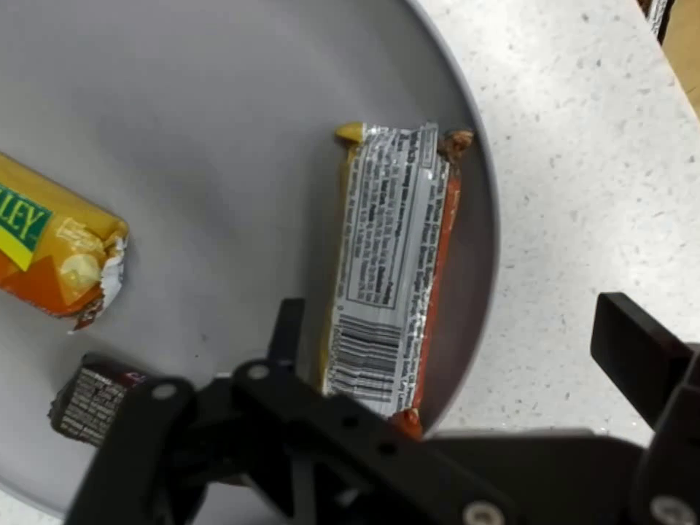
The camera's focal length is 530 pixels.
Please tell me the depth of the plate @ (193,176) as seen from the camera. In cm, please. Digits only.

20.7

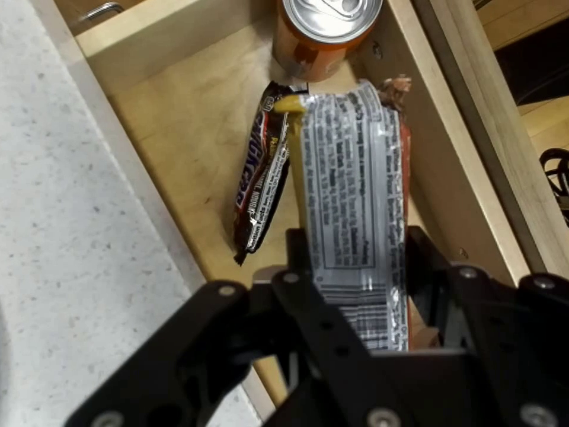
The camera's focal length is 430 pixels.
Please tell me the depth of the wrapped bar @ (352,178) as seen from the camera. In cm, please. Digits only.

15.2

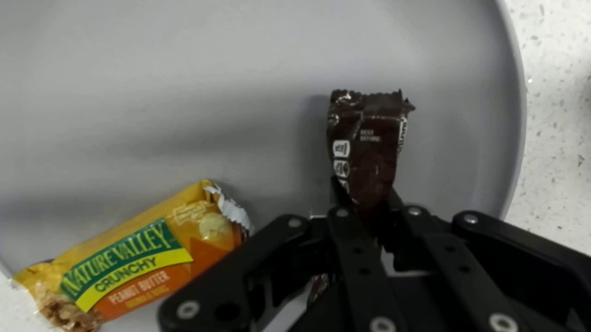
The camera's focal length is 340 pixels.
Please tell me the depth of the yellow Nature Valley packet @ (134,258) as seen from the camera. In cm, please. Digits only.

15.4

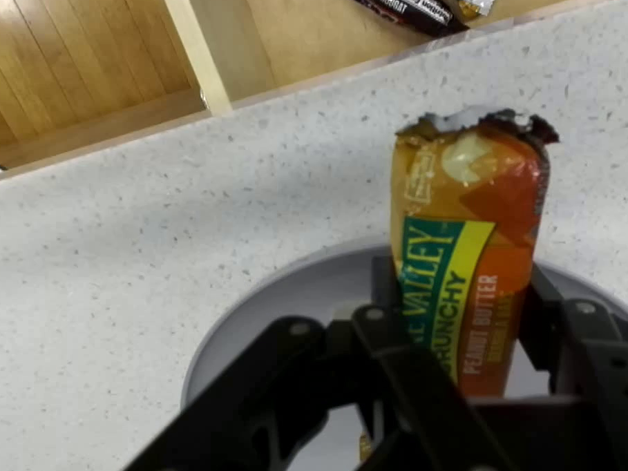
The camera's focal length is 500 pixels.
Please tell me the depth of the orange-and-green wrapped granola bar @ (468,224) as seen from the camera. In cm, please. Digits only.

12.9

